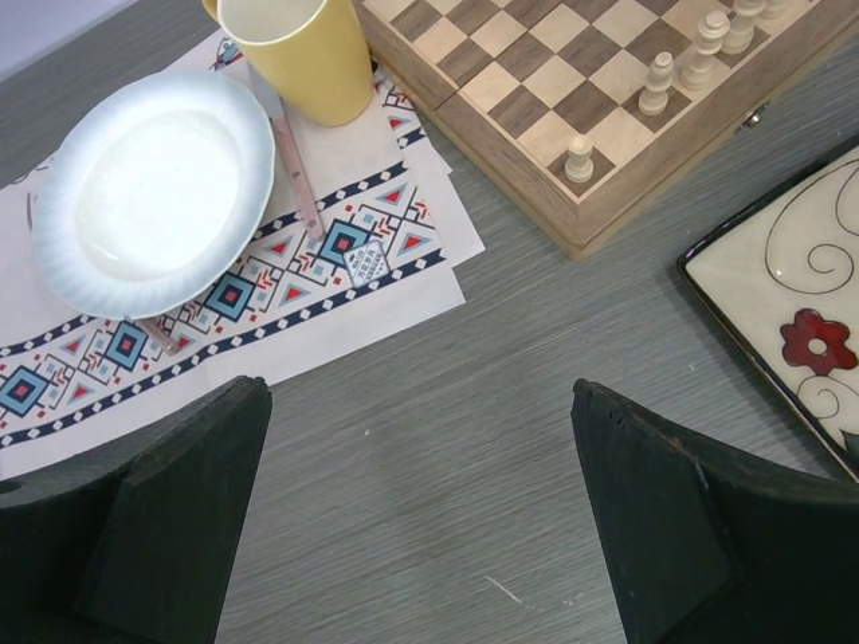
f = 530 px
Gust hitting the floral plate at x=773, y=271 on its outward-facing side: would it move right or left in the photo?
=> Left
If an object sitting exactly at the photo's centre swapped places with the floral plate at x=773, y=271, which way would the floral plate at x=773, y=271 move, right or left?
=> Left
